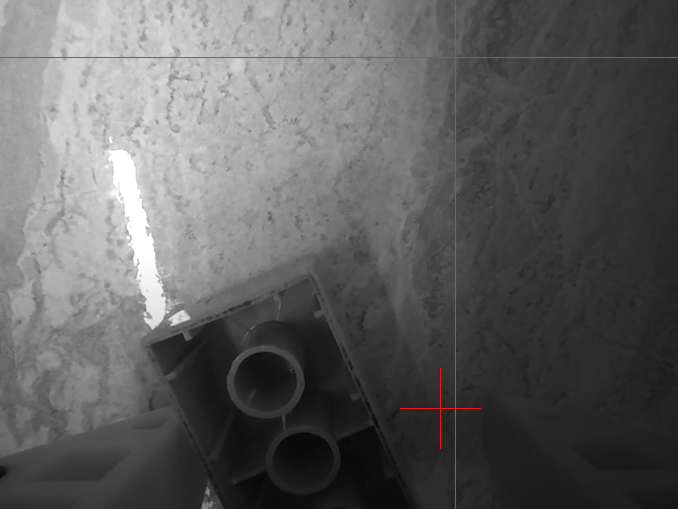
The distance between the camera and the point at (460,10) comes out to 0.089m.
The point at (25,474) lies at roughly 0.062m from the camera.
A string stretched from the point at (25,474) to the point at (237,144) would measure 0.067m.
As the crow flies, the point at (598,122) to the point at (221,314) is 0.089m.
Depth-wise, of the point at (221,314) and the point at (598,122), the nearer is the point at (221,314).
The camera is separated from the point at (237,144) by 0.090m.
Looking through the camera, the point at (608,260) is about 0.096m away.
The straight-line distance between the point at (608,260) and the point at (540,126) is 0.035m.
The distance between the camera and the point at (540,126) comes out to 0.092m.
